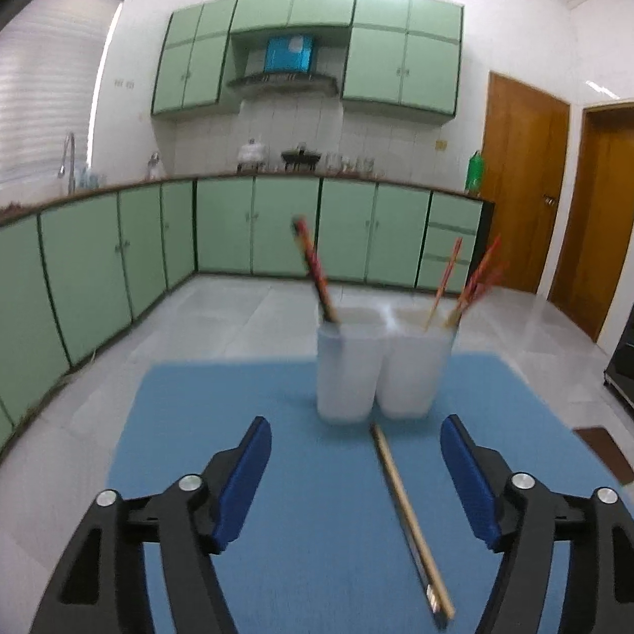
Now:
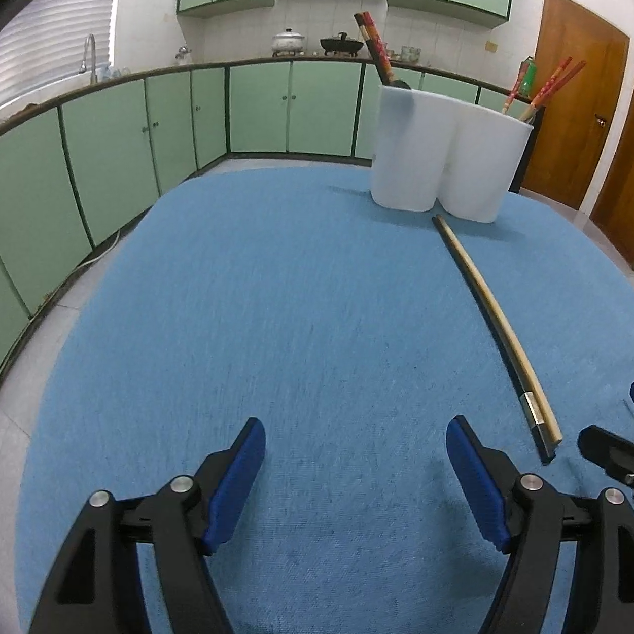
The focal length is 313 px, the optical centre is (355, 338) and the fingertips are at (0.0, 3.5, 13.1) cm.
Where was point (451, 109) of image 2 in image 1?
[378, 344]
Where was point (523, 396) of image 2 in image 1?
[426, 589]
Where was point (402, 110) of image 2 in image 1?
[336, 349]
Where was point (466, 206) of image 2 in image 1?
[401, 404]
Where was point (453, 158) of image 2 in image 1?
[386, 371]
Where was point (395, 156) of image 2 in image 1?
[334, 379]
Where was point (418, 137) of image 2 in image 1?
[351, 370]
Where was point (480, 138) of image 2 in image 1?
[408, 356]
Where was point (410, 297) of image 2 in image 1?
[345, 524]
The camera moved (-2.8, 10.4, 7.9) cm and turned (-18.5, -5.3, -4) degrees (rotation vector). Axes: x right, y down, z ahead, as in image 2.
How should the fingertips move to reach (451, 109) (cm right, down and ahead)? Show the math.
In image 1: (378, 344)
Lens distortion: too large to triangulate
Depth ≈ 20.1 cm
Right of the camera ≈ 8.1 cm
Down from the camera ≈ -19.2 cm
From the fingertips = (right, down, depth) - fingertips = (8.1, -19.2, 20.1) - (0.0, 3.5, 13.1) = (8.1, -22.7, 7.0) cm
Is that point where the fingertips would close? no
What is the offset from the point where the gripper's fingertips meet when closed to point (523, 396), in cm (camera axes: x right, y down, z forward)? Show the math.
In image 1: (426, 589)
Lens distortion: large, but it has little effect on this depth
Corrected for the turn = (426, 589) rotated by (18.5, 5.3, 4) degrees = (430, 461)
Disparity in x = 430 - 523 = -93 px
Pixels from centre = 430 - 355 = 75 px
Depth = (focal length * move right - pixels from centre * move ahead) / disparity = (313 * (-2.8) - 75 * 7.9) / (-93) = (-876.4 - 592.5) / (-93) = -1468.9 / (-93) = 15.8 cm
Right of the camera ≈ 9.6 cm
Down from the camera ≈ 3.3 cm
From the fingertips = (right, down, depth) - fingertips = (9.6, 3.3, 15.8) - (0.0, 3.5, 13.1) = (9.6, -0.2, 2.7) cm
Is that point where the fingertips would close? no
